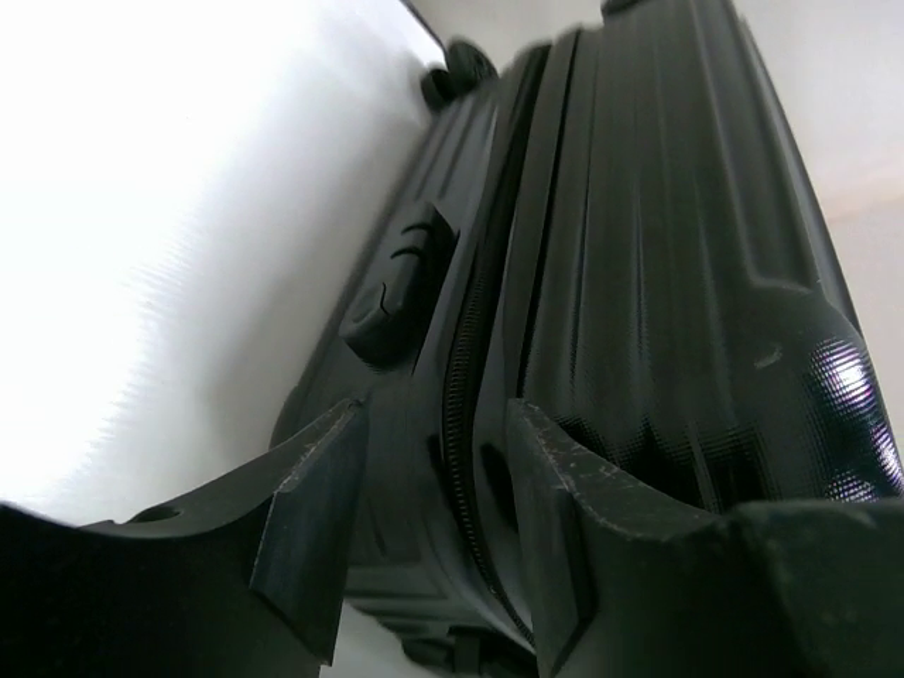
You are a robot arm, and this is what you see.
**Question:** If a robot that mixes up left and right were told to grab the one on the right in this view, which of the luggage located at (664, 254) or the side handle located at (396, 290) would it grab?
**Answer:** the side handle

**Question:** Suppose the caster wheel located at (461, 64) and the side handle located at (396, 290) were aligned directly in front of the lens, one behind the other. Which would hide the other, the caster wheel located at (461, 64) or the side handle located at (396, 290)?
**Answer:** the side handle

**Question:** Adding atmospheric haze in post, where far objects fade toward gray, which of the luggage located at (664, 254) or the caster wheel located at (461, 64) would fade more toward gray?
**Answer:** the caster wheel

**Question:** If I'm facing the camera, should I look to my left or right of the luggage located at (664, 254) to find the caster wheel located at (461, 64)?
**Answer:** right

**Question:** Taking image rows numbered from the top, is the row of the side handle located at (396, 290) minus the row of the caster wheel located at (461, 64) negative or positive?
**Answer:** positive

